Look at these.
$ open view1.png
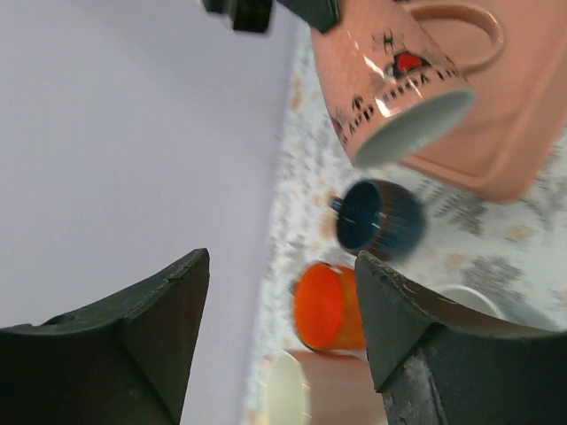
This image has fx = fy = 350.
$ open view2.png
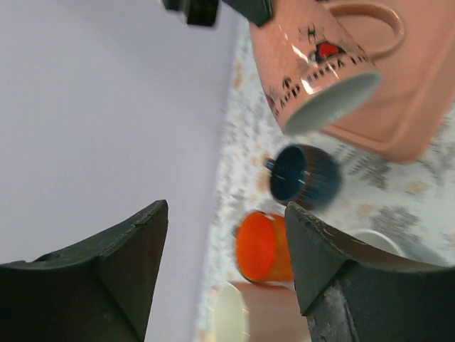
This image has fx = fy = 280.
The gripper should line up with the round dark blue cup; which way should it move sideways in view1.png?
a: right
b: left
a
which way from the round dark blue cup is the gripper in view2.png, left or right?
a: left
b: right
a
